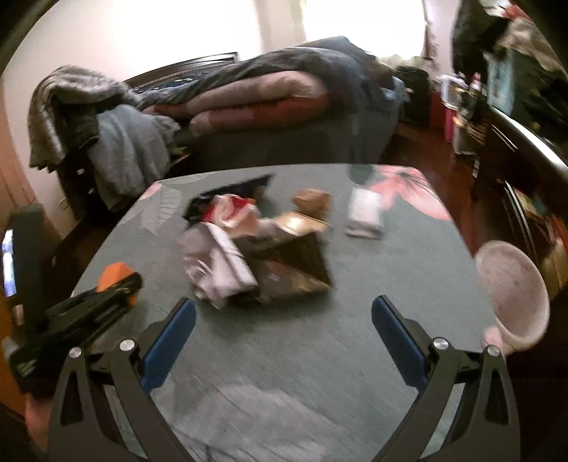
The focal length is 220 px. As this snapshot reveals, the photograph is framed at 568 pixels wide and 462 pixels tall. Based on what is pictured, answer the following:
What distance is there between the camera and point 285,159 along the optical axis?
61.3 cm

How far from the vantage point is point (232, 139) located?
67.3 cm

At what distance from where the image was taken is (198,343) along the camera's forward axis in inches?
6.64

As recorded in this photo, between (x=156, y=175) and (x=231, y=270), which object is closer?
(x=231, y=270)

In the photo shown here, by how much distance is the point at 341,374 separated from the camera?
0.14 metres

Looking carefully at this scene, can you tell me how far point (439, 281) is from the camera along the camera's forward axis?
177 mm

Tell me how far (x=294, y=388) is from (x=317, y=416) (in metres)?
0.03

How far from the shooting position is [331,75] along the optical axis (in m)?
0.43

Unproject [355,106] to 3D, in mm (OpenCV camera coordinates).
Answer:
(183, -336, 475)

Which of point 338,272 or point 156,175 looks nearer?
point 338,272

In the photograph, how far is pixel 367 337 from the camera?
0.15 meters

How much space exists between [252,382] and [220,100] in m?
0.76

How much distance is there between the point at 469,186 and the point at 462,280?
1.57 m

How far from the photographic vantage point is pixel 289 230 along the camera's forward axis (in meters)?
0.22

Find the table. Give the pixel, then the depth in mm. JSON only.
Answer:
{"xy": [320, 355], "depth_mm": 151}

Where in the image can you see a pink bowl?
(511, 295)

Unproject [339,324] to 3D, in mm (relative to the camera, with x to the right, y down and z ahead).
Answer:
(46, 74, 168)

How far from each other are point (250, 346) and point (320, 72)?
1.925ft
